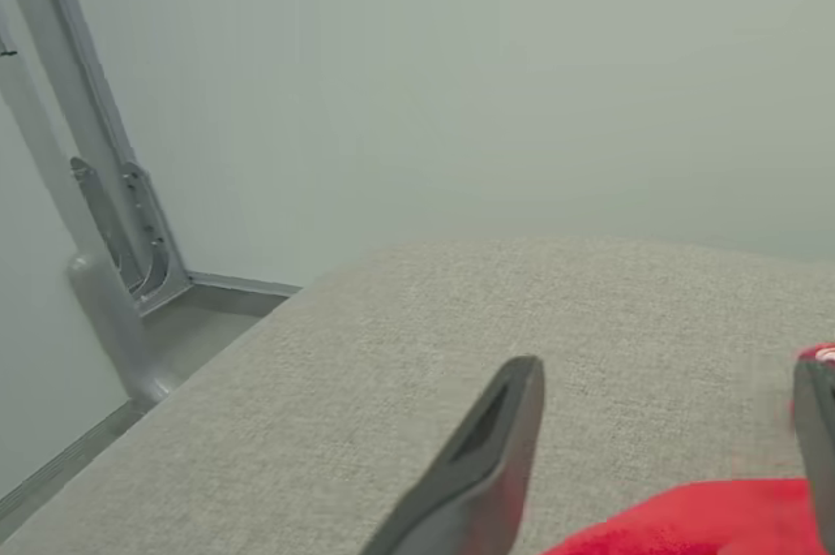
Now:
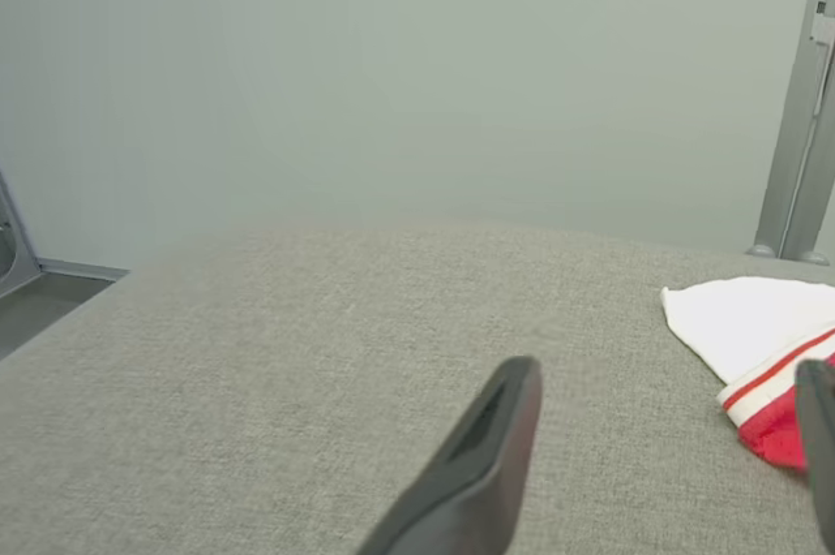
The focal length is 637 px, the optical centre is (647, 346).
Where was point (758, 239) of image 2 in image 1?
out of view
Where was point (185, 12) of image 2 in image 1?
[322, 33]
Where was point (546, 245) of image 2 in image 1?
[698, 268]
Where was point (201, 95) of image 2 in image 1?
[336, 114]
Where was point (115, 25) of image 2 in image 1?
[258, 49]
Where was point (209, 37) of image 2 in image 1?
[344, 57]
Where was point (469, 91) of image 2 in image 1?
[594, 101]
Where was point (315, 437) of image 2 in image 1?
hidden
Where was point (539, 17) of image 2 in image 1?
[669, 21]
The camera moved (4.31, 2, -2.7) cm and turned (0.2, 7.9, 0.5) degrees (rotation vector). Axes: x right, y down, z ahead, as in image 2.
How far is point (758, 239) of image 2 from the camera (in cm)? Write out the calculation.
Same point in image 1: out of view, so can't triangulate
Estimated depth ≈ 75.1 cm
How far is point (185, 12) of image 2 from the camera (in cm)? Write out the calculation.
Same point in image 1: (322, 33)
Lens distortion: too large to triangulate
Estimated depth ≈ 66.0 cm
